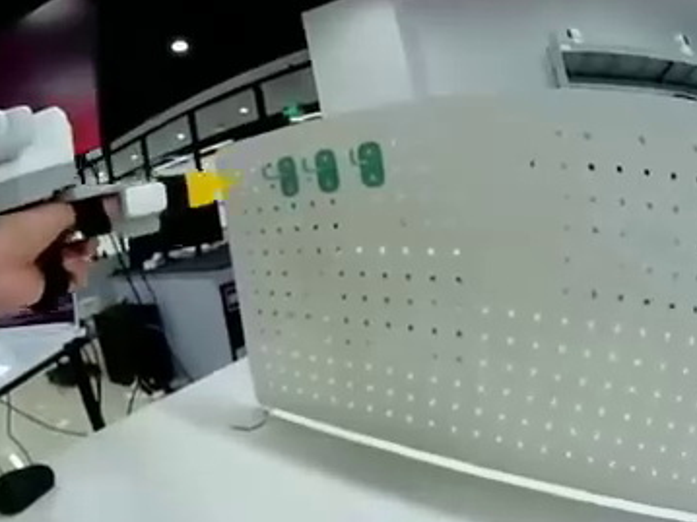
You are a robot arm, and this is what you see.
range to point (61, 189) (m)	0.22
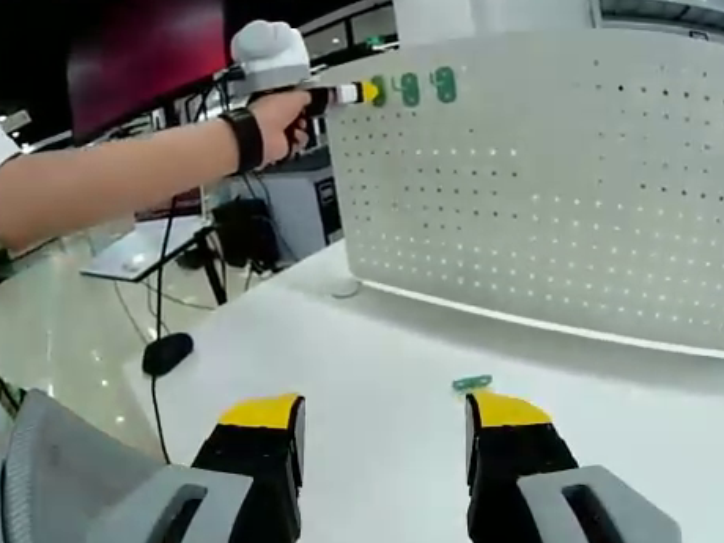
range to point (579, 129) (m)	0.27
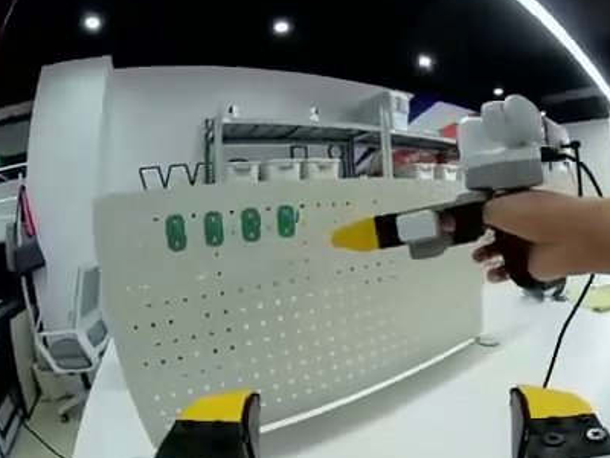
range to point (558, 438) (m)	0.05
